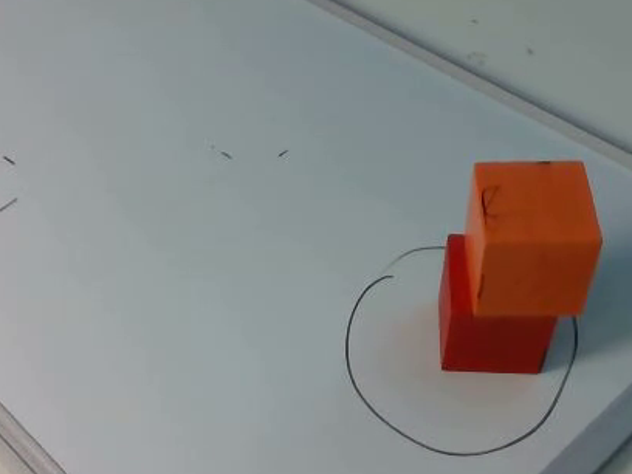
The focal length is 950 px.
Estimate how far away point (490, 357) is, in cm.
47.2
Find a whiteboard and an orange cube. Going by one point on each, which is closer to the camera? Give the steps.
Whiteboard: at (133, 174), depth: about 59.1 cm
Orange cube: at (533, 230), depth: about 40.5 cm
Depths: 40.5 < 59.1
Closer to the camera: orange cube
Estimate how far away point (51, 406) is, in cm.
47.9
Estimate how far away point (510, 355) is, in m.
0.470
